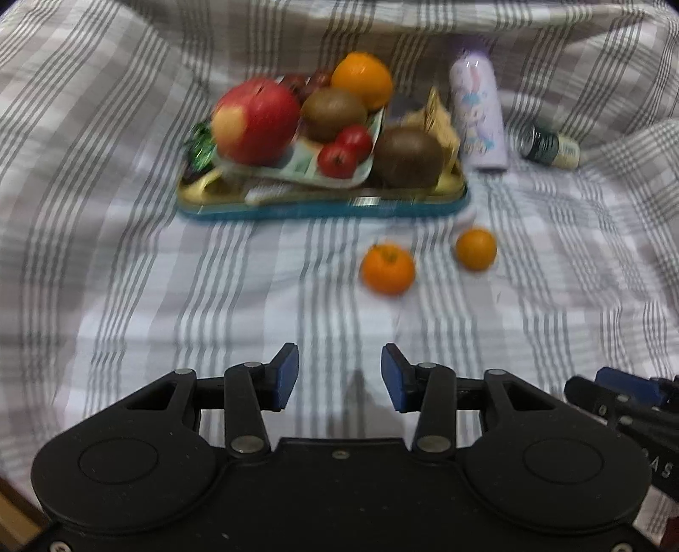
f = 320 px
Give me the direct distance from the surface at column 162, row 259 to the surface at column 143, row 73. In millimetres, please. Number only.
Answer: 244
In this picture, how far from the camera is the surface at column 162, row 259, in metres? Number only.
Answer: 0.274
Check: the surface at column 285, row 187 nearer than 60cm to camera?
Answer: Yes
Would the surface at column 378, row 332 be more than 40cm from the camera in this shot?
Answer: No
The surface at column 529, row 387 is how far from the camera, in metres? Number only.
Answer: 0.081
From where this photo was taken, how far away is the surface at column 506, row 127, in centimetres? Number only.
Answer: 40.6
